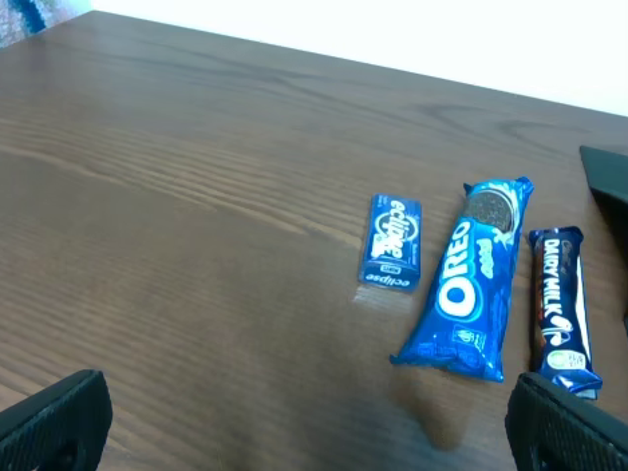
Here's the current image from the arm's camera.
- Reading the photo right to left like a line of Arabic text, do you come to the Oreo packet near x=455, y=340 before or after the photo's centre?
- Before.
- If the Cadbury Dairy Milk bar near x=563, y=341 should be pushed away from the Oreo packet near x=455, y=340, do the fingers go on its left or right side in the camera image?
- Left.
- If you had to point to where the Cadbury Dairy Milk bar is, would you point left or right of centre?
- Right.
